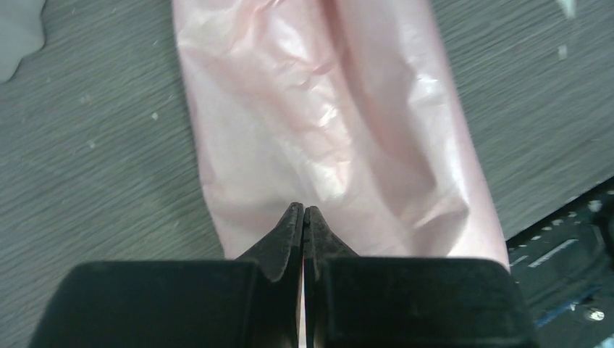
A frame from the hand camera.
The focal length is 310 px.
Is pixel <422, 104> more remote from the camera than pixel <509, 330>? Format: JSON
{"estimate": true}
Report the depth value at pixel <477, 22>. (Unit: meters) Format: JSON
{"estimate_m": 0.186}
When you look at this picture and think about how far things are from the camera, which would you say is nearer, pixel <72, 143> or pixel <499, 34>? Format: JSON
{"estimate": "pixel <72, 143>"}
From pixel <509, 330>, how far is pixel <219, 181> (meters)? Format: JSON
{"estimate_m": 0.153}
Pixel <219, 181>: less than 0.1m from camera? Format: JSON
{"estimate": false}
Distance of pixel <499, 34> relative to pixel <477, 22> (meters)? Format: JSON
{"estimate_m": 0.017}
